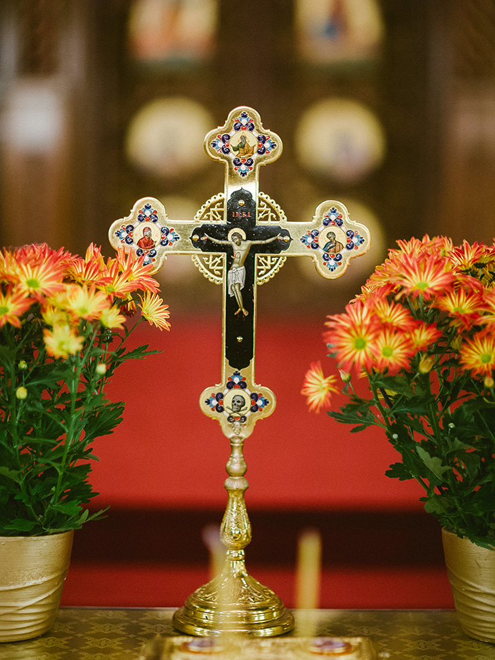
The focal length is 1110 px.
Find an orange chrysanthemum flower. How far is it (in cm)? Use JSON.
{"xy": [352, 337], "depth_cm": 81.2}
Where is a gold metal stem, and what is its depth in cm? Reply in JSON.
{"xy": [233, 579], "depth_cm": 90.2}
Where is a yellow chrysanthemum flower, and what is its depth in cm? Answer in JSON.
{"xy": [318, 388], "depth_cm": 85.8}
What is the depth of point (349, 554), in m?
1.180
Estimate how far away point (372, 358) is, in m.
0.813
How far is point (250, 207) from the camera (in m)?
0.955
